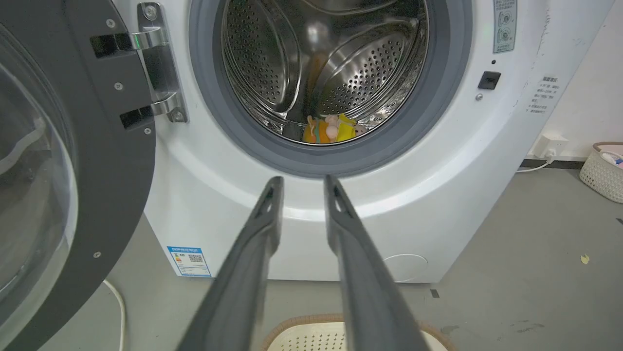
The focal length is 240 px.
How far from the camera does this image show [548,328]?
49.0 cm

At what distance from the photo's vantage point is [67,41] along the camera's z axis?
19.0cm

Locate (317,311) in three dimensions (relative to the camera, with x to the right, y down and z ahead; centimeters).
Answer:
(2.1, 31.1, 51.4)

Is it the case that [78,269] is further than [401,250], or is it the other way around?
[401,250]

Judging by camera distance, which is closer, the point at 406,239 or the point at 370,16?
the point at 406,239

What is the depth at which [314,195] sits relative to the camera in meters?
0.410

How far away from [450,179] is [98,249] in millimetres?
479

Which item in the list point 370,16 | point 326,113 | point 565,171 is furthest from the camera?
point 565,171

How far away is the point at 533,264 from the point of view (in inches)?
24.46

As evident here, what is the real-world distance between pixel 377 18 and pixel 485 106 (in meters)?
0.390

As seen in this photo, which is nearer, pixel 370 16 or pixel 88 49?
pixel 88 49

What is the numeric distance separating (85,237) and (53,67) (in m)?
0.174

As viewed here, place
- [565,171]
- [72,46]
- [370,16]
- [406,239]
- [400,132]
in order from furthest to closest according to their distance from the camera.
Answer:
[565,171] > [370,16] > [406,239] > [400,132] > [72,46]

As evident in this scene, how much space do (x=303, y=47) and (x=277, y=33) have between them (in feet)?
0.243

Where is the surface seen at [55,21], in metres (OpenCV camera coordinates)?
(-0.204, -0.120, 0.179)

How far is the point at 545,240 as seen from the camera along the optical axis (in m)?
0.686

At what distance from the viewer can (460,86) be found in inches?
11.94

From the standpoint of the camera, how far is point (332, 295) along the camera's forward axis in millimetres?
541

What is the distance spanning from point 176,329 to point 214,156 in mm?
387

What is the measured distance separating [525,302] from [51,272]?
84.5cm

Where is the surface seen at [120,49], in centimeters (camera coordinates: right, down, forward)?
(-19.3, -12.4, 23.8)

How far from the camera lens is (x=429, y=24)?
0.301 metres

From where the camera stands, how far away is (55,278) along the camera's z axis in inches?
6.94
